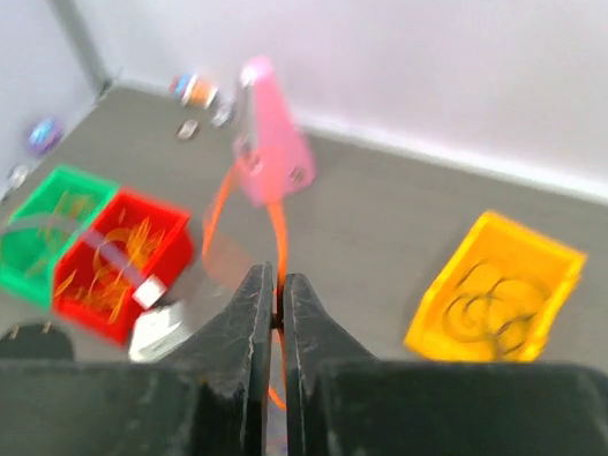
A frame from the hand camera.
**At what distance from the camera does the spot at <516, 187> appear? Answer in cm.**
72.7 cm.

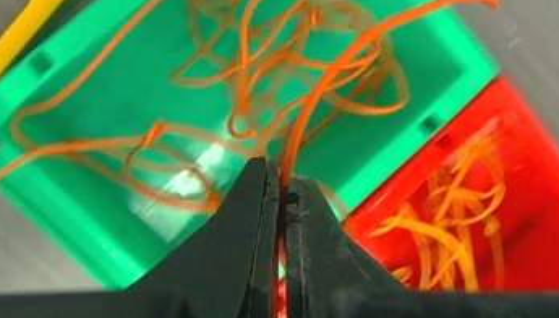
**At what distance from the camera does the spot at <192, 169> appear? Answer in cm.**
32.9 cm.

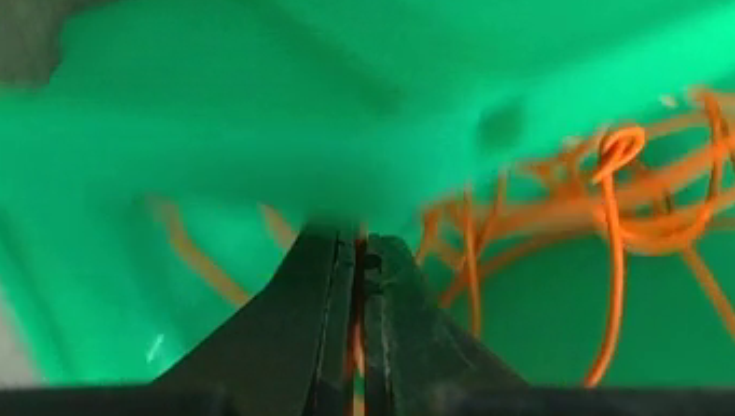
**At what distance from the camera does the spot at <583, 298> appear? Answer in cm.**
22.2 cm.

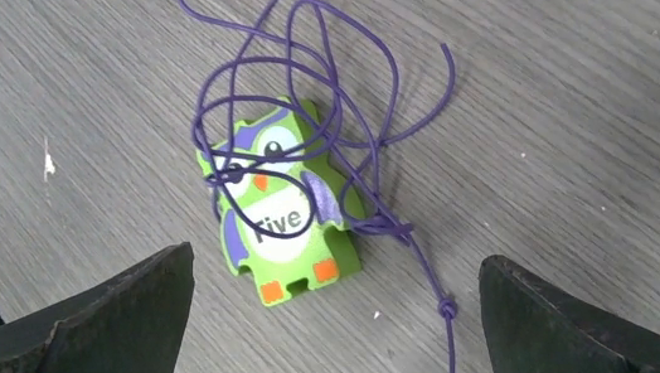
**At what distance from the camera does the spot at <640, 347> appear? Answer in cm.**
8.1 cm.

